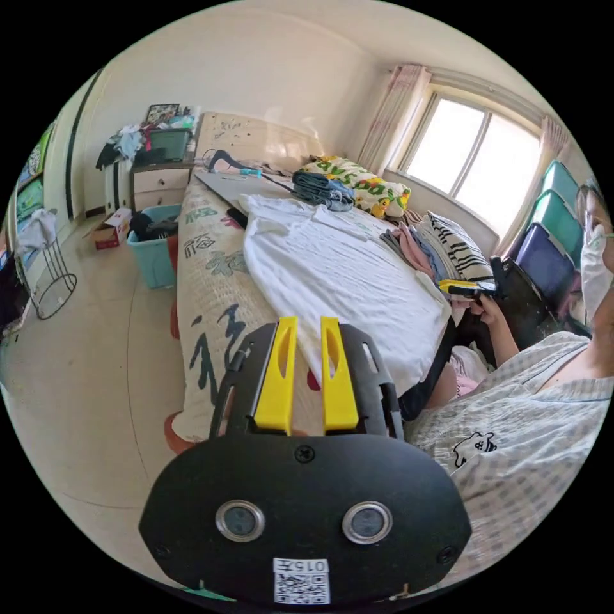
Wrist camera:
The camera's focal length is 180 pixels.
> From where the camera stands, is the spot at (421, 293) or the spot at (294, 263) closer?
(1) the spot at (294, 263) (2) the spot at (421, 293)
1
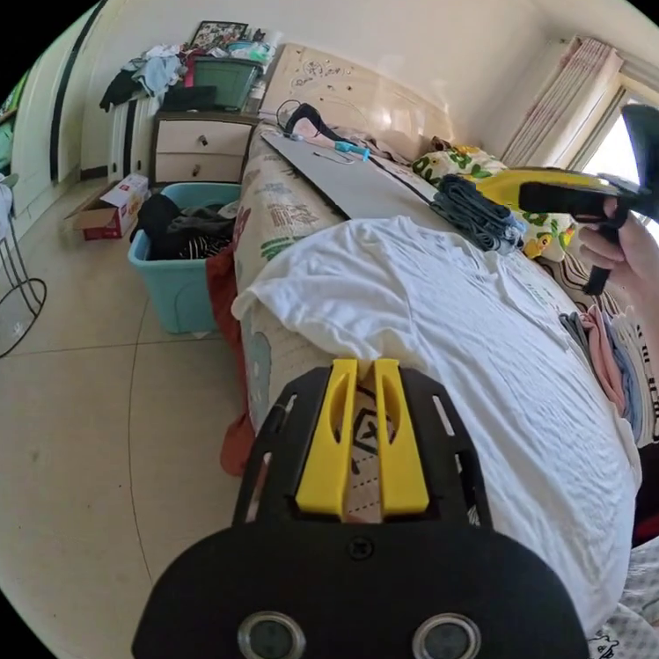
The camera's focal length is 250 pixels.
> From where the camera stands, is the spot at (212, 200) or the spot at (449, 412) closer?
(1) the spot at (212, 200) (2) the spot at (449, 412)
2
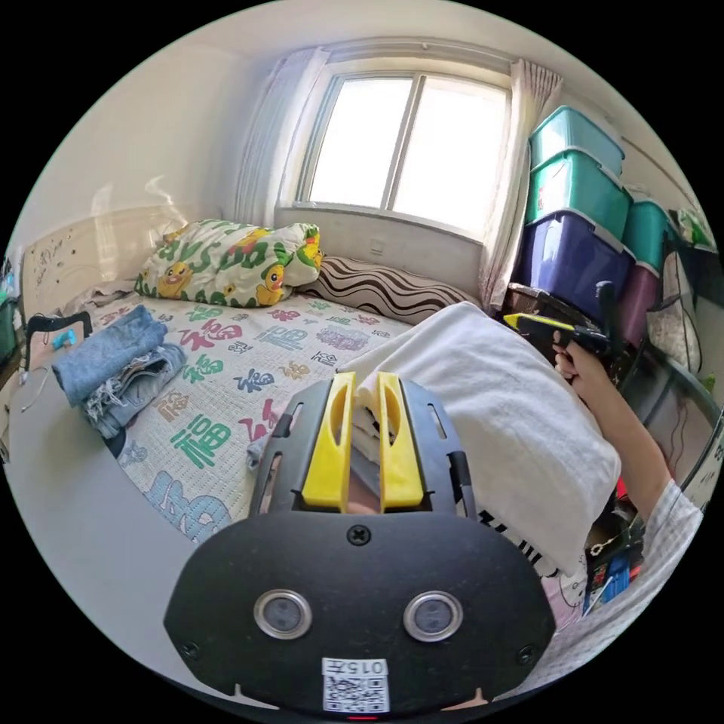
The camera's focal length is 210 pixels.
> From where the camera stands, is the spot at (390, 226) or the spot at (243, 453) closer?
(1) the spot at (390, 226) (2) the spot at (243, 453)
2
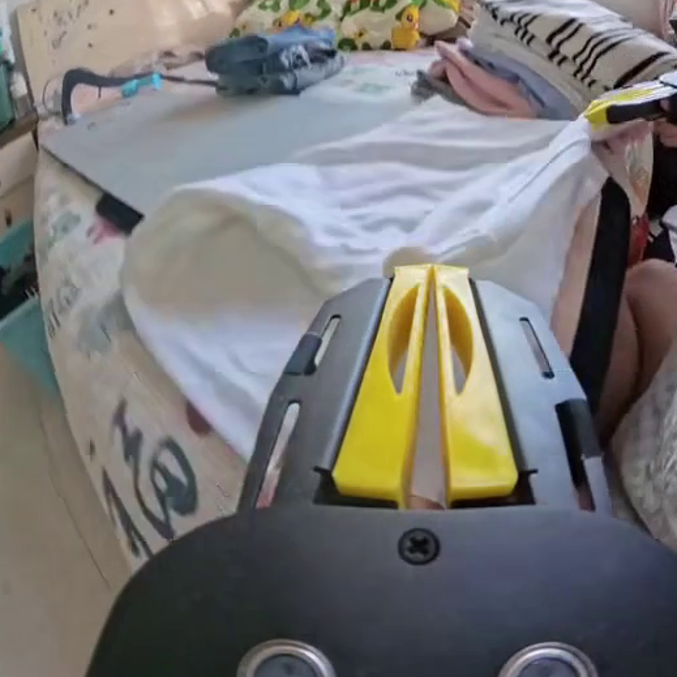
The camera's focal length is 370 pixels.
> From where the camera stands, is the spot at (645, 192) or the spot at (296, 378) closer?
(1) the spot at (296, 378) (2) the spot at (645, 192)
1
